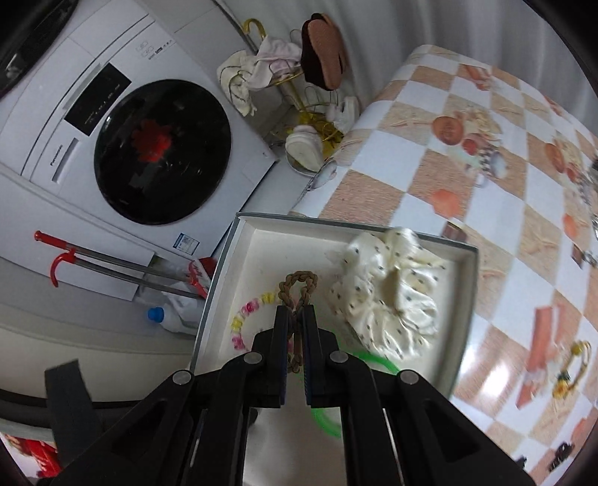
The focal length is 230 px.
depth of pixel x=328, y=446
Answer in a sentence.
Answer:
Pixel x=328, y=446 appears at a camera distance of 14.9 cm.
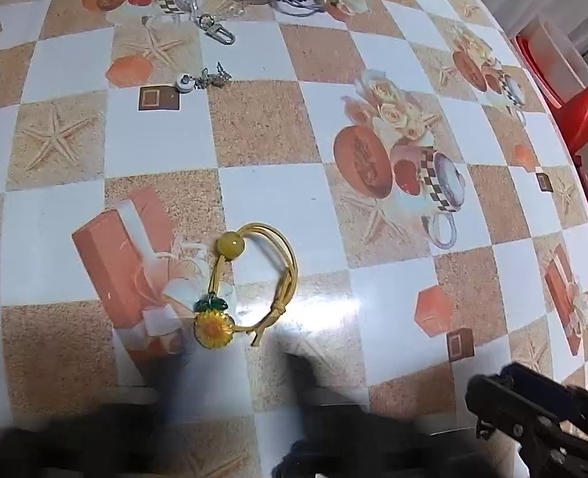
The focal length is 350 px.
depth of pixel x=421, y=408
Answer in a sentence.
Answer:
Pixel x=421, y=408 appears at a camera distance of 19.0 cm.
